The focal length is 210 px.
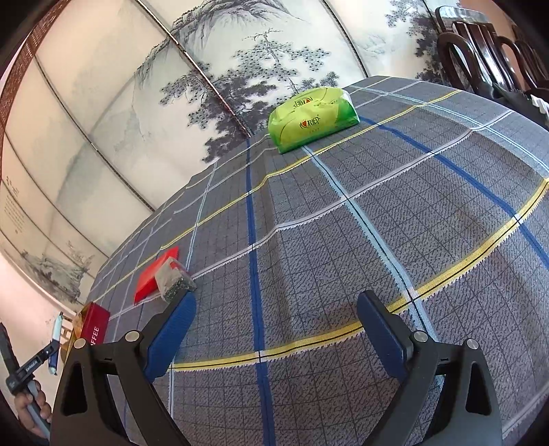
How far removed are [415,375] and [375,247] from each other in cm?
10.3

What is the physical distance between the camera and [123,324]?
267 mm

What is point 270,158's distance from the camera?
1.052 feet

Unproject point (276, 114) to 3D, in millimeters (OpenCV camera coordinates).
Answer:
(2, -189, 299)

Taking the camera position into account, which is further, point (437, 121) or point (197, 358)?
point (437, 121)

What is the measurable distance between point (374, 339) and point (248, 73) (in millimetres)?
701

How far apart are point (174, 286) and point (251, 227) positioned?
10.7 centimetres

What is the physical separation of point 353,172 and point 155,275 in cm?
26.1

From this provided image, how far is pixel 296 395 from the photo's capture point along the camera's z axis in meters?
0.096

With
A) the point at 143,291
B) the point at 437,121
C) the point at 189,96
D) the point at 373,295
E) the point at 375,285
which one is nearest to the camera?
the point at 373,295

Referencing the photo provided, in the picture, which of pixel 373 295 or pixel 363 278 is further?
pixel 363 278

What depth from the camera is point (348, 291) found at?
0.126m

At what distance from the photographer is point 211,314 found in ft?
0.586

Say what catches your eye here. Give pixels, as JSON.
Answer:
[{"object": "red coffee box", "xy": [96, 326]}]

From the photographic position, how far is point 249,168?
35.7 centimetres

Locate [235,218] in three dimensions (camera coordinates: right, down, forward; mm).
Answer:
(-51, -18, 268)

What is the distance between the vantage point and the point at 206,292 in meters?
0.204

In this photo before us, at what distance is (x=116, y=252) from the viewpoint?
2.105 ft
